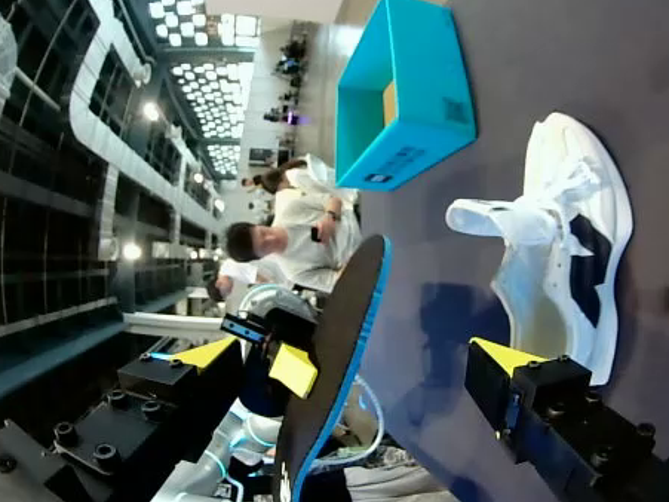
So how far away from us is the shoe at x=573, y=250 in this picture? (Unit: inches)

About 7.9 inches

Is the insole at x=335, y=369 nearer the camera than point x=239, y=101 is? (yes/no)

Yes

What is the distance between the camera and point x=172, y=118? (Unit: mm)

About 6923 millimeters

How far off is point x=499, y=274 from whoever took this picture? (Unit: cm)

About 24.9 centimeters

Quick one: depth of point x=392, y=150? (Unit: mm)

About 500 millimeters

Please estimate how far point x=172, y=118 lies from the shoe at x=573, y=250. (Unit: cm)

About 879.5 centimeters

